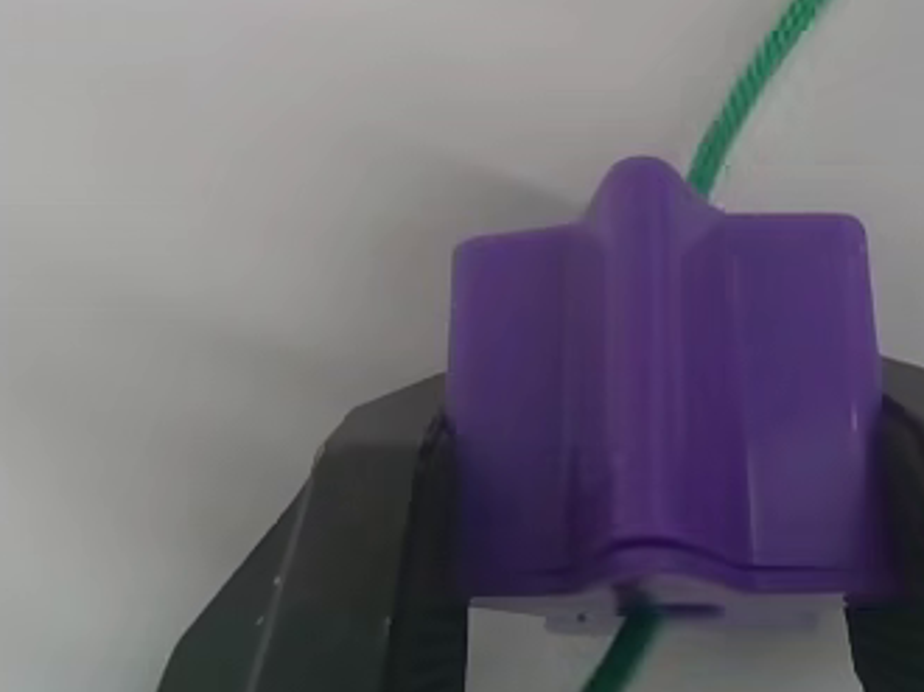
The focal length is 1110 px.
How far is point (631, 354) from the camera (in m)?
0.07
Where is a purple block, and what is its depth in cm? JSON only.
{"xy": [659, 413], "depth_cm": 7.3}
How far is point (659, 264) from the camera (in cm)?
7.8
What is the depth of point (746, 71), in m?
0.11
